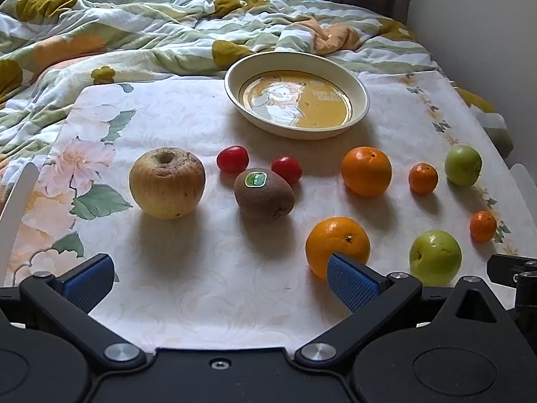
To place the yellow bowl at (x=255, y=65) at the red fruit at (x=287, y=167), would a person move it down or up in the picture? down
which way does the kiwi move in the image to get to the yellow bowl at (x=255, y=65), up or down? up
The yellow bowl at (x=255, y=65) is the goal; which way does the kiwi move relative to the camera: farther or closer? farther
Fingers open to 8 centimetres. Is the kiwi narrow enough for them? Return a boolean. True
